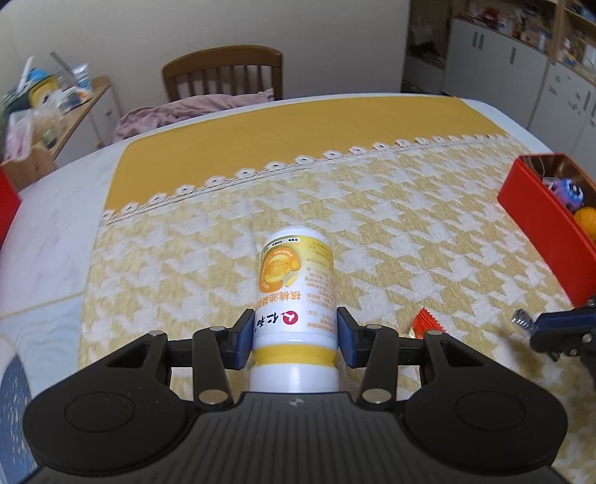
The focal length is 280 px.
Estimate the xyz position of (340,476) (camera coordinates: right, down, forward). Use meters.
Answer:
(0.008, 0.041, 0.037)

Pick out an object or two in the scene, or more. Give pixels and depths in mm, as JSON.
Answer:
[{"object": "bottle", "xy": [295, 293], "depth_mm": 131}, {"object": "tablecloth", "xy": [391, 231], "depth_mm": 244}]

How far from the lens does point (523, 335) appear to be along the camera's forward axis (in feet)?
0.554

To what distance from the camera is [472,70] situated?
1643 mm

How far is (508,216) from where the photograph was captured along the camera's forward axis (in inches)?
10.10

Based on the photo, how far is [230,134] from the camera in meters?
0.362

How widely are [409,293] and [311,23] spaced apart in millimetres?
1114

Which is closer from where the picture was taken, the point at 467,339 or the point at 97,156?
the point at 467,339

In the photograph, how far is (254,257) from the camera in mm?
229

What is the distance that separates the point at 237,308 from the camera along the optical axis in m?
0.201

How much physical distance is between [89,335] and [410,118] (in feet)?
1.659

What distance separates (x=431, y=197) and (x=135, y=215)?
322 millimetres

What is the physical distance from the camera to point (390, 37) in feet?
3.102

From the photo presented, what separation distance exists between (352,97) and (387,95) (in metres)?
0.080

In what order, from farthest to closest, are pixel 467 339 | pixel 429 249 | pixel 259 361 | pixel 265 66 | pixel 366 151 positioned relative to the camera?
1. pixel 265 66
2. pixel 366 151
3. pixel 429 249
4. pixel 467 339
5. pixel 259 361

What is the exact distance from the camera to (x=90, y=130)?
55.3 centimetres

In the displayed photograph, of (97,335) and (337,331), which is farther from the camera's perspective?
(97,335)

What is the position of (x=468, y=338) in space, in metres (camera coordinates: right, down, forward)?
(0.132, 0.069, 0.175)
